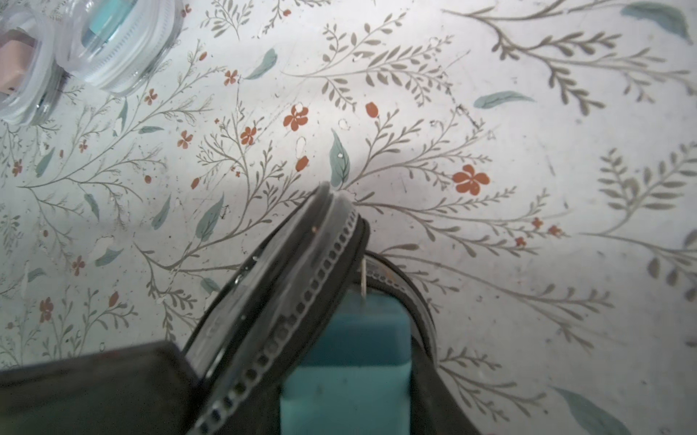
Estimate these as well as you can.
From the camera's viewpoint, the farther of the point at (585, 334) and the point at (503, 140) is the point at (503, 140).
Comparing the point at (63, 222) with the point at (477, 378), the nearer to the camera is the point at (477, 378).
Of the point at (612, 150) and the point at (334, 56), the lower depth value goes to the point at (612, 150).
